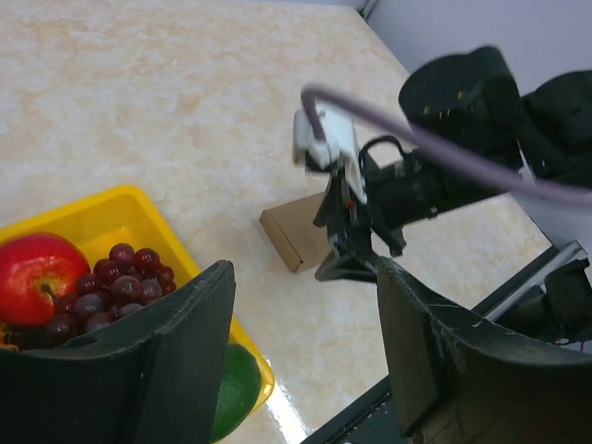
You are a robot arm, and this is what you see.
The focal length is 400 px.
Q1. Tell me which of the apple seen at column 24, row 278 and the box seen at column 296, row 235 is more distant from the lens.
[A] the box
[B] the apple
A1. [A] the box

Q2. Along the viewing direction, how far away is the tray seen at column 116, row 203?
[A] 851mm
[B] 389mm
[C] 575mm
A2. [B] 389mm

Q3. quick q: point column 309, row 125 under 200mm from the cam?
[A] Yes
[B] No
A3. [B] No

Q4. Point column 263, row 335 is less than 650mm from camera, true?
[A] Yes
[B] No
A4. [A] Yes

